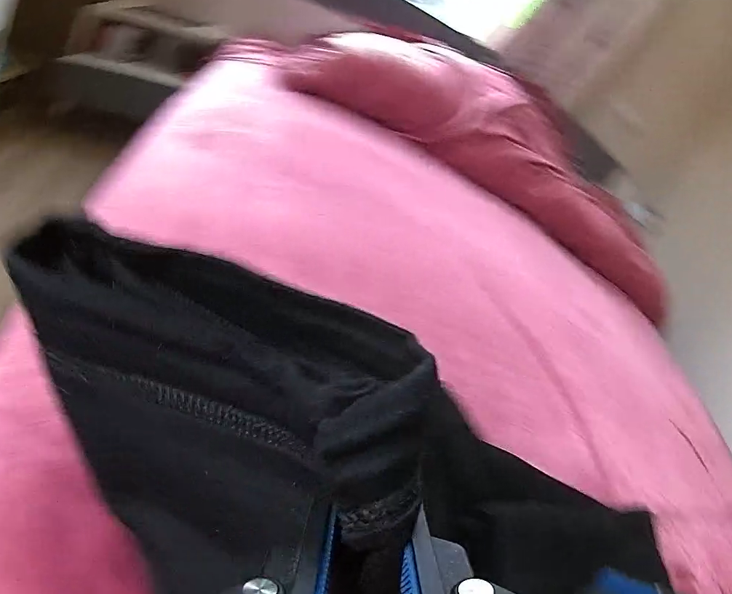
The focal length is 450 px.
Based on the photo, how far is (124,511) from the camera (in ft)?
0.522

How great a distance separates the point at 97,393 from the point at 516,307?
59.3 centimetres

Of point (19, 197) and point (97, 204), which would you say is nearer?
point (97, 204)

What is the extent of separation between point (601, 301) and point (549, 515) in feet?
3.214

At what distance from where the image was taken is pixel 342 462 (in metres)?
0.088

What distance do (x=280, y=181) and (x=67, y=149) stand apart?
3.526ft

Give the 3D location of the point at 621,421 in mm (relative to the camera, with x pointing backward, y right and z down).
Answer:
(-585, 397, 175)

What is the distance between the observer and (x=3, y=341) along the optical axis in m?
0.209

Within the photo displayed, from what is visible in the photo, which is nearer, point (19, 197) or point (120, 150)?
point (19, 197)

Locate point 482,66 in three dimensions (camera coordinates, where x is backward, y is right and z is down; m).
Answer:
(-1.304, 0.377, -0.784)

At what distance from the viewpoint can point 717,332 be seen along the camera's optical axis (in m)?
1.497

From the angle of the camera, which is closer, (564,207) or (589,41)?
(564,207)

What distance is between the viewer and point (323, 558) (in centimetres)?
7.6

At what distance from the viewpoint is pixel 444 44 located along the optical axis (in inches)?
60.02

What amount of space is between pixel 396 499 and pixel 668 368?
1298 millimetres

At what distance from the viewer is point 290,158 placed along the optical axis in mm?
610

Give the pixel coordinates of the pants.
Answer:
(202, 371)

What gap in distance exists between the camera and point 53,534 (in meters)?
0.150
